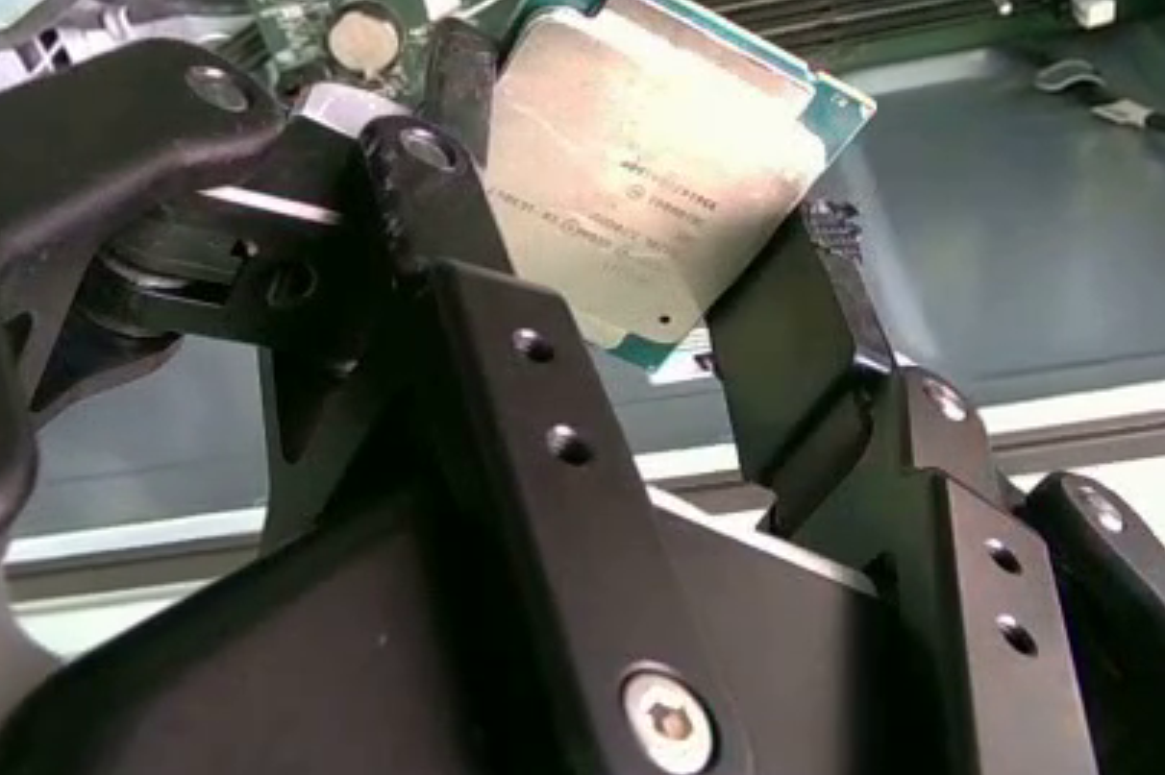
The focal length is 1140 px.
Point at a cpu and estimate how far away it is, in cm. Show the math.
Position in the image: (644, 165)
Edge pixels: (493, 89), (766, 239)
Apparent size = sqrt((766 - 493)^2 + (239 - 89)^2) = 311 px
Real size: about 4.1 cm
Distance = focal length * real size / apparent size = 1140 * 4.1 / 311 = 15.0 cm
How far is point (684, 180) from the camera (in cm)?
14.6
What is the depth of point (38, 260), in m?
0.082
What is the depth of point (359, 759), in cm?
6.0
